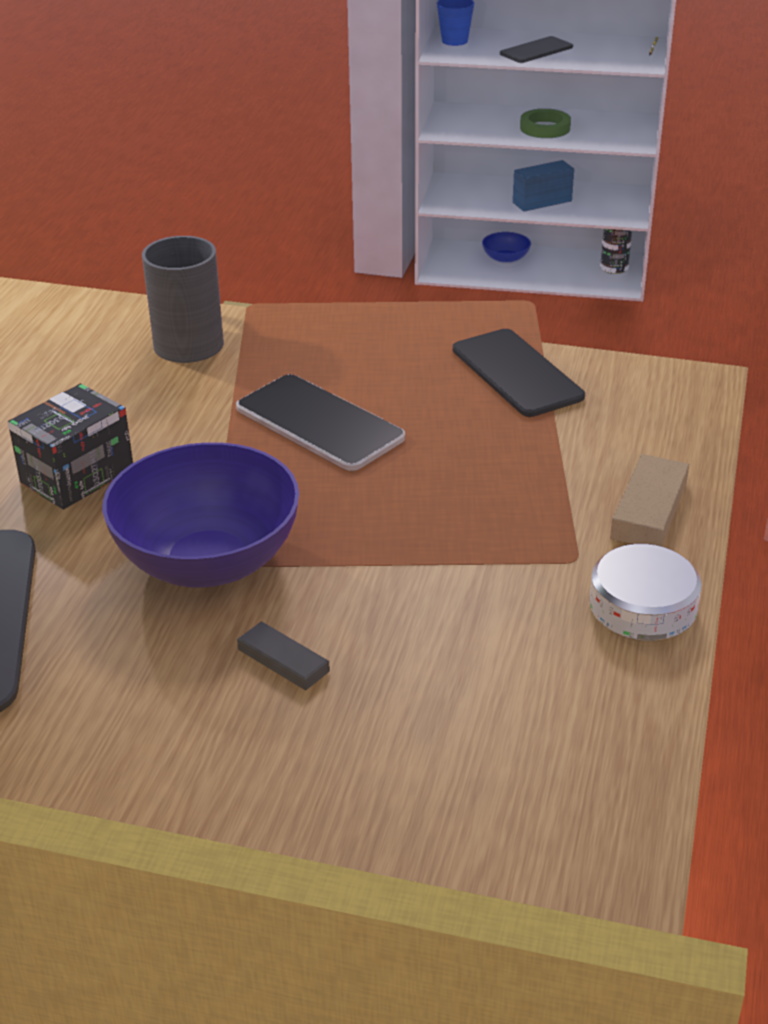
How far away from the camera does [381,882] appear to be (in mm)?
545

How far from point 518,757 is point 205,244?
670 millimetres

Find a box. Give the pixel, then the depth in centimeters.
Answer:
(649, 501), 123.4 centimeters

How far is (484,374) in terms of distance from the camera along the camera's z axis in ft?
4.683

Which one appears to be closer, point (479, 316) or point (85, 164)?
point (479, 316)

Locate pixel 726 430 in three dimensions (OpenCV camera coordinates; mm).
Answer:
(321, -76, 1360)

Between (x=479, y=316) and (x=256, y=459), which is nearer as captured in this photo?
(x=256, y=459)

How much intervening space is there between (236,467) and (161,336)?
10.70 inches

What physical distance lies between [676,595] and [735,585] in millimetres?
1412

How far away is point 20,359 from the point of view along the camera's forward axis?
1.476m

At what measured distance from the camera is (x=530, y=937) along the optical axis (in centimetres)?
52.4

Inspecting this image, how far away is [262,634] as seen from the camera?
1118mm

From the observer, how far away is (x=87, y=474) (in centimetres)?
127.6

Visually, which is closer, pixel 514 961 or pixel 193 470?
pixel 514 961

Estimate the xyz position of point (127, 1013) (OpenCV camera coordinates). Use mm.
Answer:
(-109, 212, 614)

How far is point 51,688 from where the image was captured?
43.04 inches

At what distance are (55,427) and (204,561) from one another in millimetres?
228

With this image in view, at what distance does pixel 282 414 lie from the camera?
137.3 centimetres
